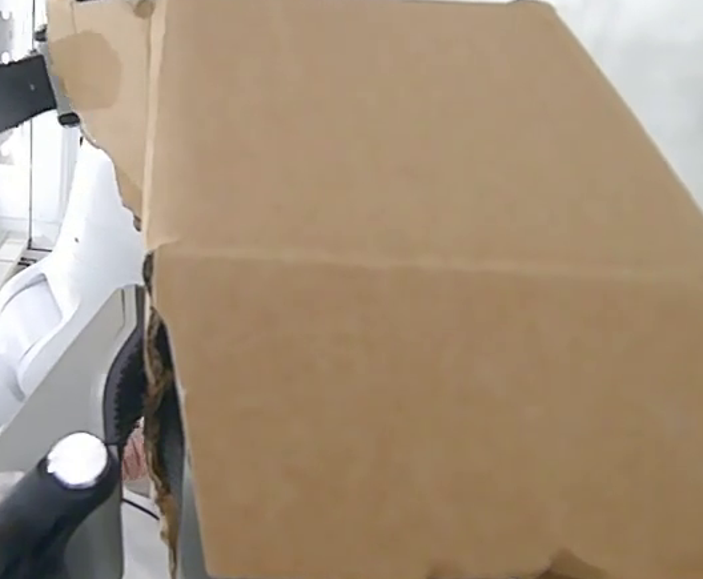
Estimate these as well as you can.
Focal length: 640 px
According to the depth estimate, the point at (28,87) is 19.0 centimeters from the camera.
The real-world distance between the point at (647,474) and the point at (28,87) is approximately 19.9 centimeters.
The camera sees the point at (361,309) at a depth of 7.4 centimeters.
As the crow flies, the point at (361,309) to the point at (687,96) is 24.0 centimeters.
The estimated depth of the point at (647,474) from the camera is 7.3 centimeters.
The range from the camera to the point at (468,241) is 8.3 centimeters.
